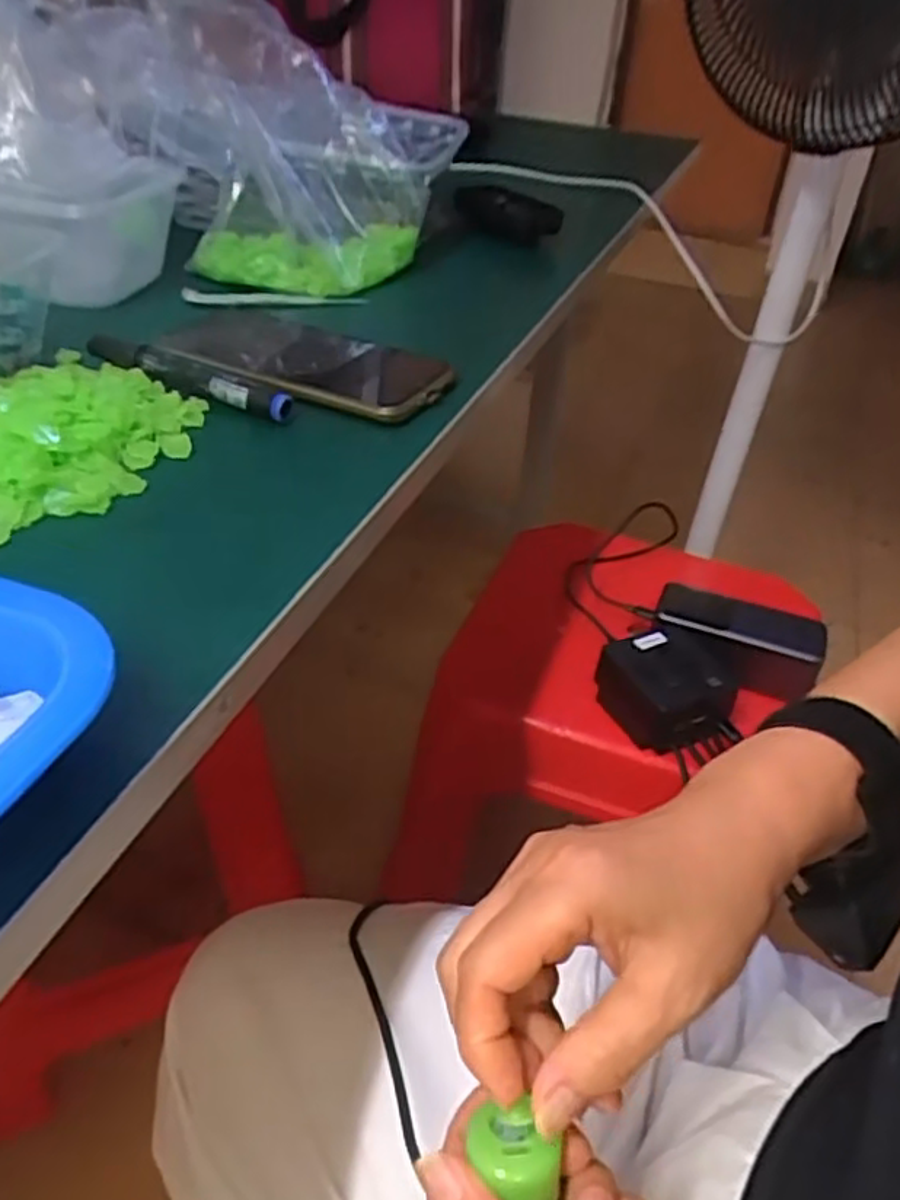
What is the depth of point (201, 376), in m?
0.45
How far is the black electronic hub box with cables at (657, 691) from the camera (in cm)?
64.0
